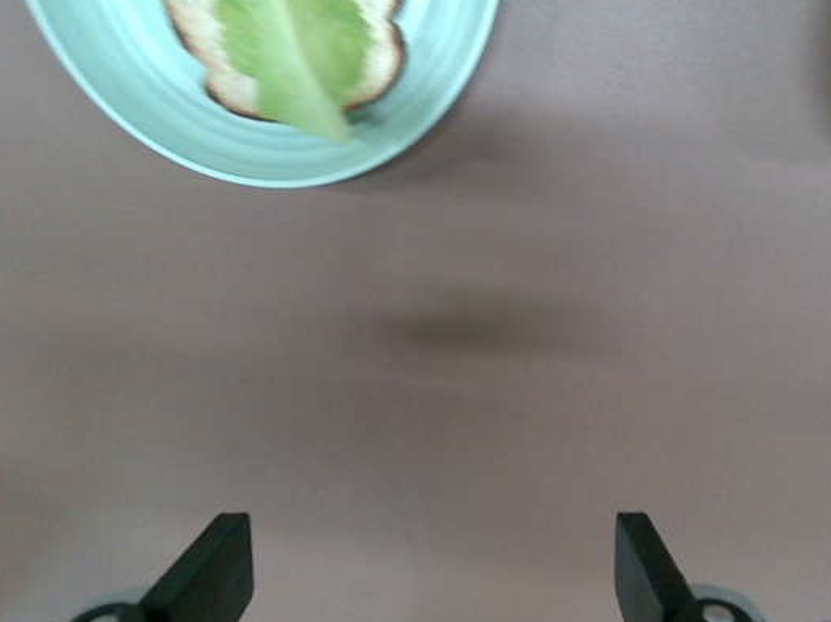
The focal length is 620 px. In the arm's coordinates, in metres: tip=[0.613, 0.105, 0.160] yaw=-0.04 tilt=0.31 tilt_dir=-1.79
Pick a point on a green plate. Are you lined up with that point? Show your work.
Green plate: at (98, 10)
Spot straight below the gripper: (471, 288)
Gap right in the picture ≈ -0.161 m
Gap up in the picture ≈ 0.135 m
Picture right, in the arm's axes = (cos(yaw), sin(yaw)) = (cos(-0.04), sin(-0.04)) = (0.999, -0.040)
Picture up, in the arm's axes = (-sin(yaw), cos(yaw)) = (0.040, 0.999)
Move = gap right × picture right + gap up × picture up = -0.161 × (0.999, -0.040) + 0.135 × (0.040, 0.999) = (-0.155, 0.141) m
Goal = tip + move = (0.613, 0.105) + (-0.155, 0.141) = (0.458, 0.246) m
Length of the move = √((-0.155)² + 0.141²) = 0.210 m
Lined up (within 0.02 m)? 0.210 ≥ 0.02, so no
